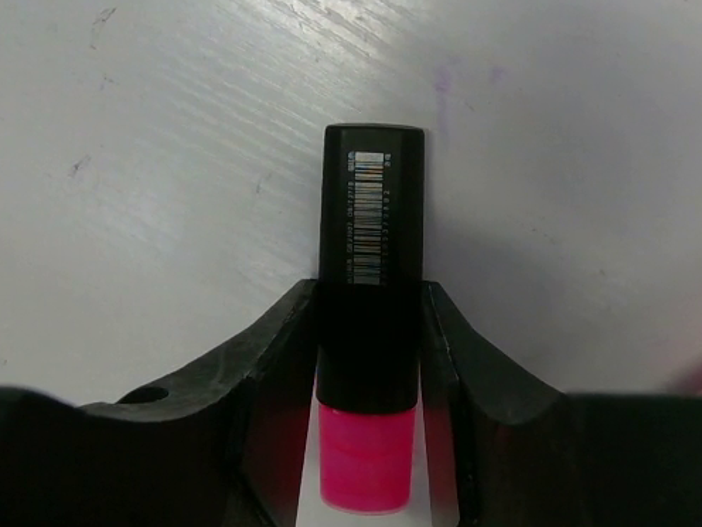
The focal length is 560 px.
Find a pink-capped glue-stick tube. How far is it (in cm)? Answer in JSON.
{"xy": [372, 180], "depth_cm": 13.1}
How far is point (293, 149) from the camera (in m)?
0.141
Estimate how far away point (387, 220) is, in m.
0.132
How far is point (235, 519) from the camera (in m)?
0.069
